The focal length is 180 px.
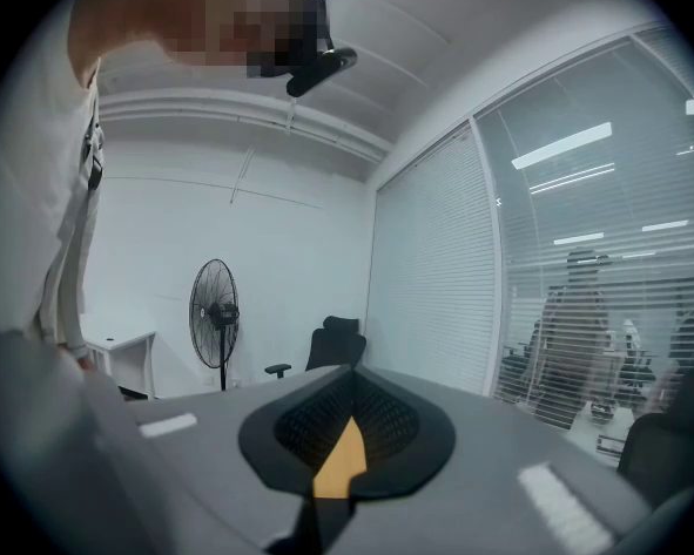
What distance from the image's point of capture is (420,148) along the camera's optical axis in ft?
3.543

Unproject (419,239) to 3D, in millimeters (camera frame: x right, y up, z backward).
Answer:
(475, 248, -1097)

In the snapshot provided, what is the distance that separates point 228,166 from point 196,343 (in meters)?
1.712

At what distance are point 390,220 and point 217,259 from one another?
142.2 centimetres

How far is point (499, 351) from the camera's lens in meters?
0.544

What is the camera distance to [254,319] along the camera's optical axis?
1.489 metres

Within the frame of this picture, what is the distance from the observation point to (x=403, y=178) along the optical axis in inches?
52.00

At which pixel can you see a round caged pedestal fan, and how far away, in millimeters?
[215, 317], 1125 millimeters

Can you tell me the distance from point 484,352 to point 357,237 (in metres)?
1.539

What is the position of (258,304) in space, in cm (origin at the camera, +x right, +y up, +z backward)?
(-80.2, -24.3, -151.4)

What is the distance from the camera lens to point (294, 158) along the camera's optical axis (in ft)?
5.556

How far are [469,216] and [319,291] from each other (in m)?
1.367

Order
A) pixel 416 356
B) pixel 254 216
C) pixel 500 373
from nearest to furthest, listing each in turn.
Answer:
pixel 500 373 < pixel 416 356 < pixel 254 216

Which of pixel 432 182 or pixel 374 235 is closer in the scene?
pixel 432 182

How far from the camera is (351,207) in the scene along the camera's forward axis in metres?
1.869

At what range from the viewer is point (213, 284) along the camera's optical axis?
4.282 feet

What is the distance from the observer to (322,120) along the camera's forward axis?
1.232 meters

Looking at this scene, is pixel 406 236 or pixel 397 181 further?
pixel 397 181
